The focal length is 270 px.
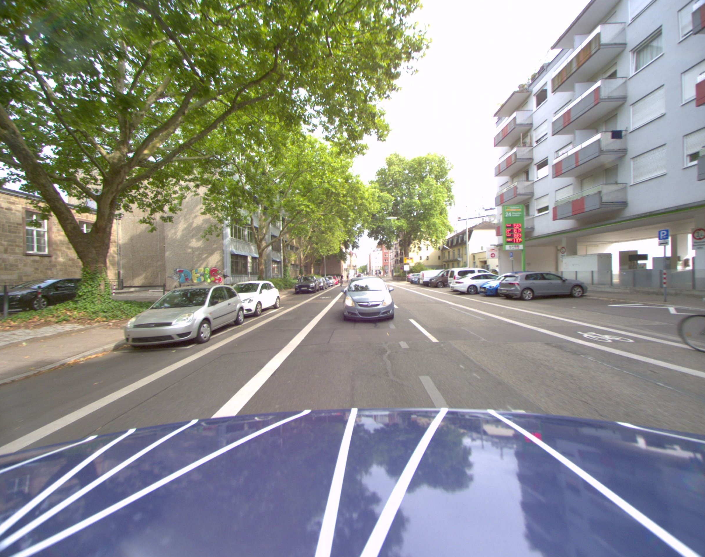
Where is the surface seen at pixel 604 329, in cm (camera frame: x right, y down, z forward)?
(706, 141, 741)

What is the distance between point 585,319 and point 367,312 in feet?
23.9

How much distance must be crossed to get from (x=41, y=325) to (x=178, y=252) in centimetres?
2048

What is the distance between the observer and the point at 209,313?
717 centimetres

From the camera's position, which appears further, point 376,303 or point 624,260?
point 624,260

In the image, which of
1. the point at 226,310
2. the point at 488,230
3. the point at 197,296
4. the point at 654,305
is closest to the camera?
the point at 197,296

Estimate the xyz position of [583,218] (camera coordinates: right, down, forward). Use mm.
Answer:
(14783, -3801, 16860)

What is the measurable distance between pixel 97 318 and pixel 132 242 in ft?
75.5

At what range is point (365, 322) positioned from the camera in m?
9.13

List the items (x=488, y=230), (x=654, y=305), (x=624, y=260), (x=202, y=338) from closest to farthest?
(x=202, y=338)
(x=654, y=305)
(x=624, y=260)
(x=488, y=230)

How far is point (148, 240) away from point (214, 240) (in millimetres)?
6652

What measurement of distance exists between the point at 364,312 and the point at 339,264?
66994 millimetres

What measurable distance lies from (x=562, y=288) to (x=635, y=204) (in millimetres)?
5790

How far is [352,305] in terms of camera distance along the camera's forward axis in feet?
27.6

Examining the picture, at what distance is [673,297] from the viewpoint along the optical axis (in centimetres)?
1212

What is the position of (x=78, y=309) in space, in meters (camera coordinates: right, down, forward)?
(-8.95, 1.02, 8.78)

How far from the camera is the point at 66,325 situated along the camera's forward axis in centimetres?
818

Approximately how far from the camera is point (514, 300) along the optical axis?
14727mm

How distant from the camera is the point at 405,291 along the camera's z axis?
78.5ft

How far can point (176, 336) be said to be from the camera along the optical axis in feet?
19.7

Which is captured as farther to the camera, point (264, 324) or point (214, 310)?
point (264, 324)

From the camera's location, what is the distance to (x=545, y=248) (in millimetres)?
26793

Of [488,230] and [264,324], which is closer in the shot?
[264,324]
